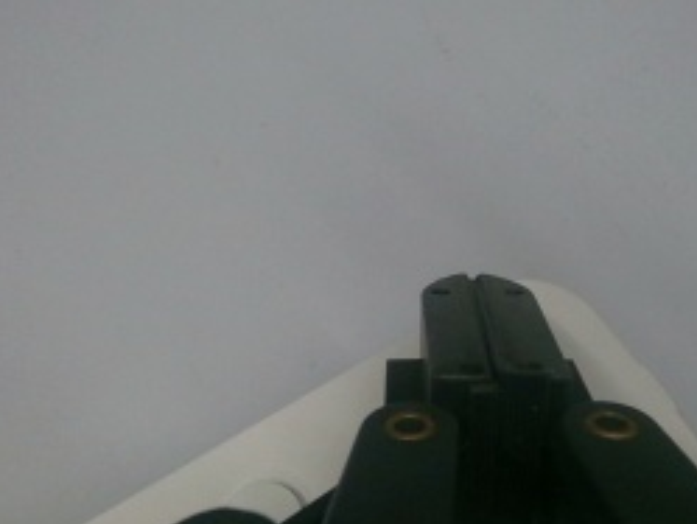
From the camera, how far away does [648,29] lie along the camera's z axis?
187 millimetres

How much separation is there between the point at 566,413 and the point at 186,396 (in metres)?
0.100

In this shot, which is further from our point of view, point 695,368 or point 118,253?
point 118,253

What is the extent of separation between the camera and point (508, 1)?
0.197 meters

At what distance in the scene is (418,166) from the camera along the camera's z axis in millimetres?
170

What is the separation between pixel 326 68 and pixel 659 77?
0.331ft

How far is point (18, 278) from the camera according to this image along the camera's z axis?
16.4 cm

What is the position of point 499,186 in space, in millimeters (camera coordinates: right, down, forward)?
(42, -21, 165)

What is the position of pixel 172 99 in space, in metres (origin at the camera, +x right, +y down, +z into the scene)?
(-0.052, -0.048, 0.188)

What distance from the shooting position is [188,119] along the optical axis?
18.4 cm

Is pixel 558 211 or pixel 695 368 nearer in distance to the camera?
pixel 695 368

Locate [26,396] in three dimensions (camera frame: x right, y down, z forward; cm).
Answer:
(-7.6, 3.2, 14.9)

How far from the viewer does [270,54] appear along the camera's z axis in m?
0.194

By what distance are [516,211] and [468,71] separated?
51 mm

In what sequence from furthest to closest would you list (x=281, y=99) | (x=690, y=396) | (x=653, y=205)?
(x=281, y=99), (x=653, y=205), (x=690, y=396)

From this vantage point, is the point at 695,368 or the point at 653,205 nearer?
the point at 695,368

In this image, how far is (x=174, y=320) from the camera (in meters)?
0.154

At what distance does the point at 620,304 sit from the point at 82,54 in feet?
0.578

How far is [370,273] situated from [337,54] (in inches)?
3.00

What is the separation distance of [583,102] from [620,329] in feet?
0.235

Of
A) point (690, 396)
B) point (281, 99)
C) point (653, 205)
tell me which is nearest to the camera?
point (690, 396)

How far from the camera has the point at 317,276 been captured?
0.514ft

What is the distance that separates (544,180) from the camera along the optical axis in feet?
0.539
